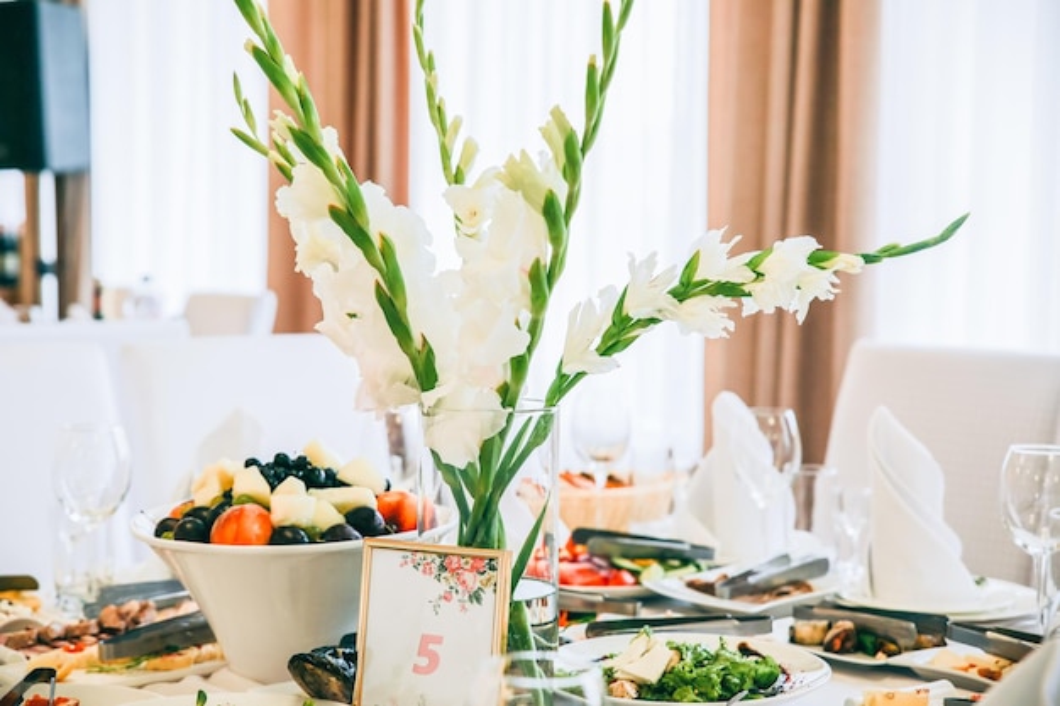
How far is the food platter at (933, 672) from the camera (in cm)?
124.1
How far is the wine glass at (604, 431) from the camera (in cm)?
200.2
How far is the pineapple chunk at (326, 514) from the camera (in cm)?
121.4
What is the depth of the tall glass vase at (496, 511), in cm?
105.8
